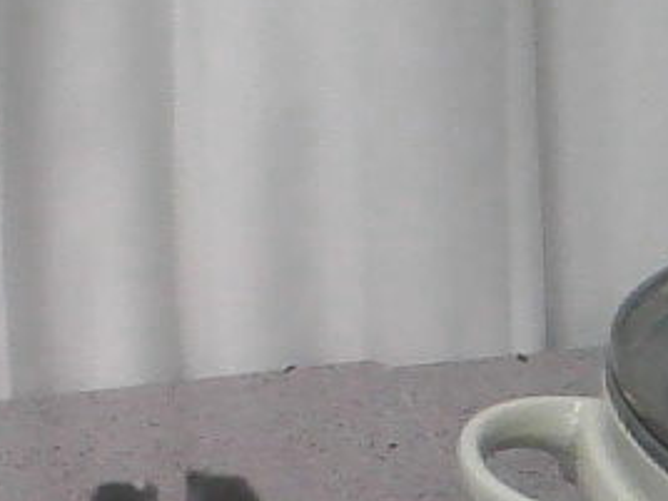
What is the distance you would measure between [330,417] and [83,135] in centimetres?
19.3

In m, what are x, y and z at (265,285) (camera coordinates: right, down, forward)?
(-0.037, 0.019, 0.665)

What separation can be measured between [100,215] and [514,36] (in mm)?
231

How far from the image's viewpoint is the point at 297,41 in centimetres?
62.4

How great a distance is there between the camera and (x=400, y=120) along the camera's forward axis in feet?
2.104

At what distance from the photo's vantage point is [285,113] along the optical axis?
63.4cm

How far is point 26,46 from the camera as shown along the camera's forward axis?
606 mm

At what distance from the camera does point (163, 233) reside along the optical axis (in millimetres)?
656

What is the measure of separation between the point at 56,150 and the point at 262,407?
172 mm

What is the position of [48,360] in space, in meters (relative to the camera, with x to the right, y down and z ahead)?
(-0.155, 0.060, 0.658)

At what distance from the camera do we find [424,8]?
62.7cm

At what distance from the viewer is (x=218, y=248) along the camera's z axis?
656 millimetres

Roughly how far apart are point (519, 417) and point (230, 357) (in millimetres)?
358

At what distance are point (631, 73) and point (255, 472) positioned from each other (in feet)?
0.947

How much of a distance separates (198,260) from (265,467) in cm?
13.6

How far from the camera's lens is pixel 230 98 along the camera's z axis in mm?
631

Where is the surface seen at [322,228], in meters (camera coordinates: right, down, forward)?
(-0.006, -0.012, 0.658)

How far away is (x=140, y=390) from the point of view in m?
0.661
